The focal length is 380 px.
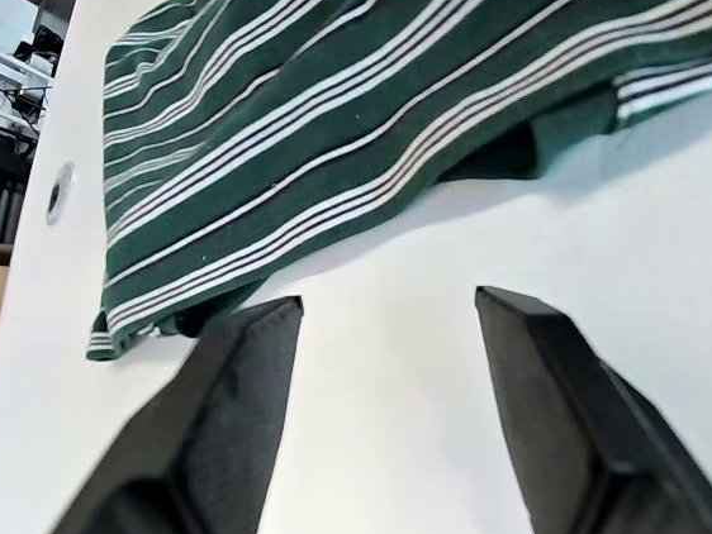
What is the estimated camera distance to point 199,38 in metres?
0.264

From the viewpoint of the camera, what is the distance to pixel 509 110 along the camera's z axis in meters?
0.123

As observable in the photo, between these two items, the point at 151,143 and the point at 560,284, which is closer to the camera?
the point at 560,284

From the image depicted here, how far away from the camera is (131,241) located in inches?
9.49

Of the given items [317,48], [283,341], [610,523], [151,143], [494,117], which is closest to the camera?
[610,523]

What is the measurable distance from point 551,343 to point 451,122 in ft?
0.315

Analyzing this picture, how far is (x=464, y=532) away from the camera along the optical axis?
0.373 ft

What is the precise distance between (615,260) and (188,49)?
0.963 ft

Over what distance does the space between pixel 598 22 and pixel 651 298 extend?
0.081 m

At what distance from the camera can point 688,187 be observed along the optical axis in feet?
0.345

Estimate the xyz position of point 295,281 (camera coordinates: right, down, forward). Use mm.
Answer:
(-28, 7, 180)

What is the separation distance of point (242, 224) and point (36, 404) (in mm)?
294

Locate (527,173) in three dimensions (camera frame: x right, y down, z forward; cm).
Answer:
(5.5, -3.0, 12.4)

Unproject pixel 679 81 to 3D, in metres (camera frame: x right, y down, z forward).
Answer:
(0.087, -0.050, 0.104)

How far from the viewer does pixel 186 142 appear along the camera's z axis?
0.253m

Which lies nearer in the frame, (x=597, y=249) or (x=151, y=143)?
(x=597, y=249)

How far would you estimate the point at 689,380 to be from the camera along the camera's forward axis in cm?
9.4

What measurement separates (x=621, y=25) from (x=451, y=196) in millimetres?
66

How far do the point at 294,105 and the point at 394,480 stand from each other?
161mm

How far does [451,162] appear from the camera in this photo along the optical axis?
135 mm

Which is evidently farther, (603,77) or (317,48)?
(317,48)

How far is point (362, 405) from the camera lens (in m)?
0.143

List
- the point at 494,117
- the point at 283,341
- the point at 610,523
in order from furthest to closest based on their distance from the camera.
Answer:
the point at 494,117, the point at 283,341, the point at 610,523
